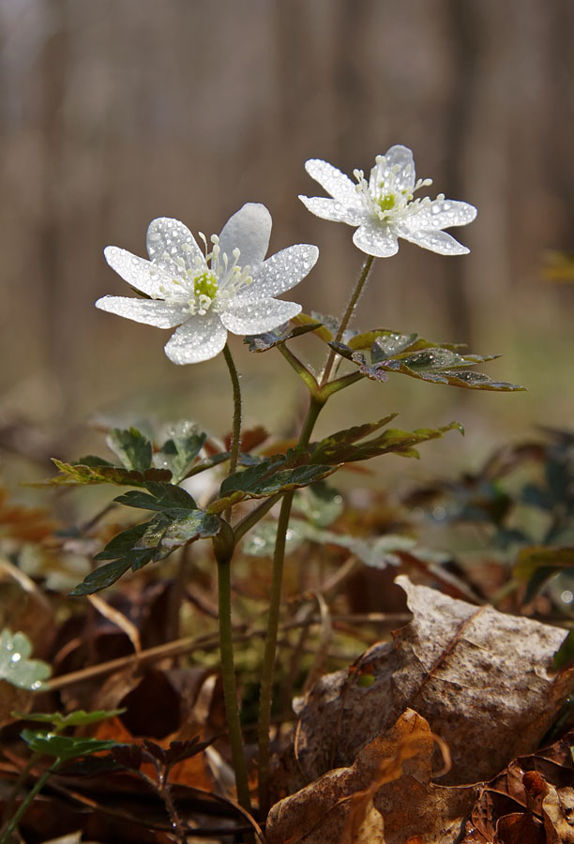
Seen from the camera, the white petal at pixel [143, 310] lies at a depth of 17.3 centimetres.
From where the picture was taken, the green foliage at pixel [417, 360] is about 17.4 centimetres away.
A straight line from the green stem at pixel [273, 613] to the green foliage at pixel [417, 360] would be 4.9 centimetres long.
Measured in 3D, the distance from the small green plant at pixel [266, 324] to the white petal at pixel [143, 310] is 2.2 centimetres.
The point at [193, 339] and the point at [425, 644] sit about 6.7 centimetres from each other.
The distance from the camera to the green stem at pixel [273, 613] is 18.2 centimetres.
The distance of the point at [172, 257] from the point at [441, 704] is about 8.9 centimetres.
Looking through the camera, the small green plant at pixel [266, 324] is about 16.4 centimetres away.
